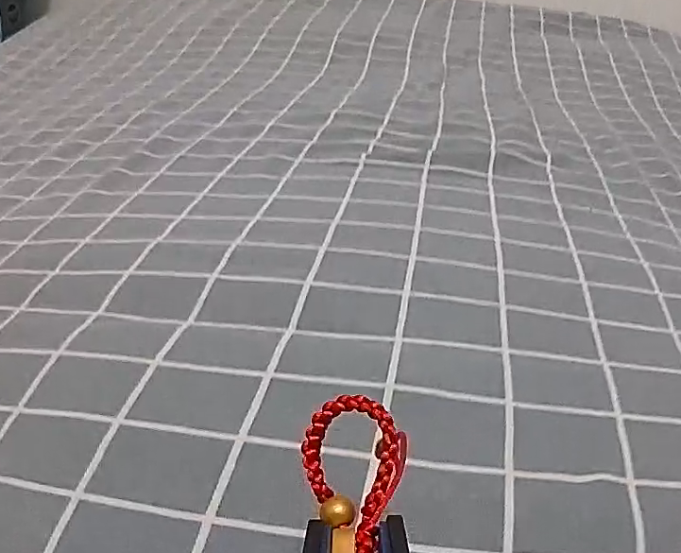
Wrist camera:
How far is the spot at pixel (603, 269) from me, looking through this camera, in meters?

About 0.331 meters.

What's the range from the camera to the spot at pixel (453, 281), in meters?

About 0.308 meters.

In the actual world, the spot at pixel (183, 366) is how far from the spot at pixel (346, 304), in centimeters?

About 8.6 centimeters.

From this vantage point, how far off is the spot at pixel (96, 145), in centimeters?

About 49.6 centimeters.

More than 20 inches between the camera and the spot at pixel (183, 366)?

Nope.

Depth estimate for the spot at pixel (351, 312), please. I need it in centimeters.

About 28.0 centimeters.

